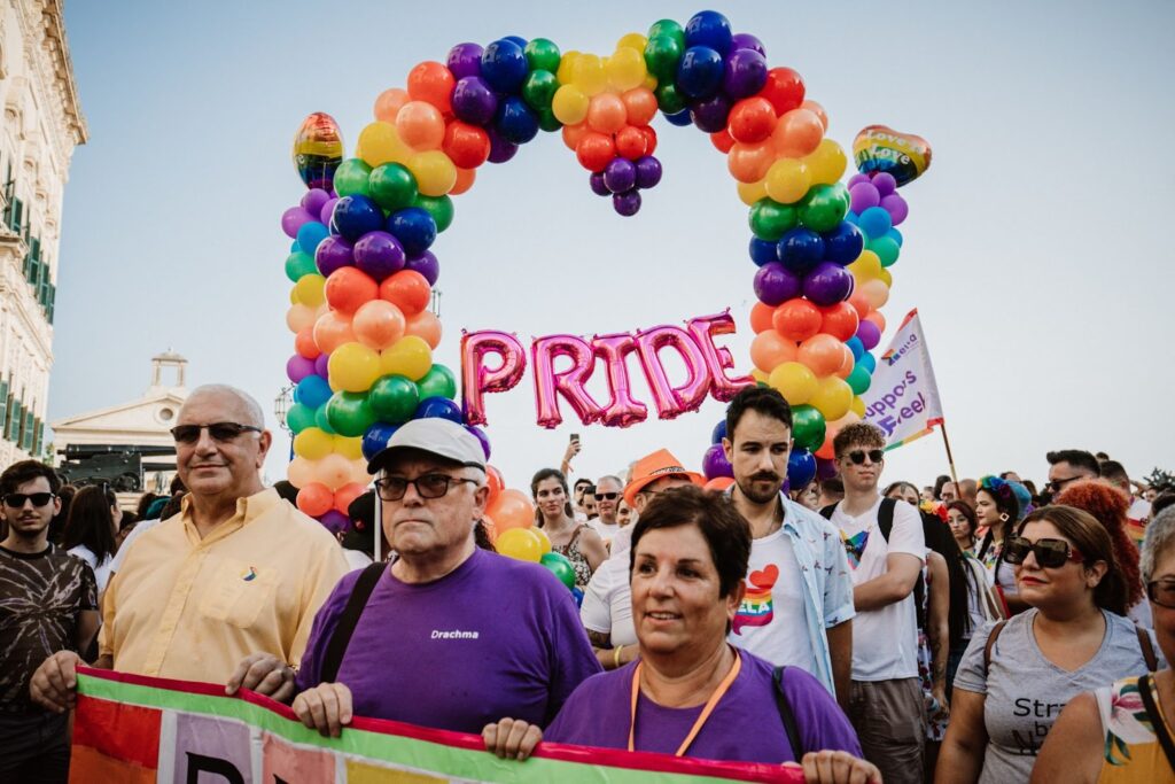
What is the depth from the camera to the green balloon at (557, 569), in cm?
636.7
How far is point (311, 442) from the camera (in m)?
7.527
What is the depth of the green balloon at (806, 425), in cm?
666.8
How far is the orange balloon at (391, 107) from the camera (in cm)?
742.2
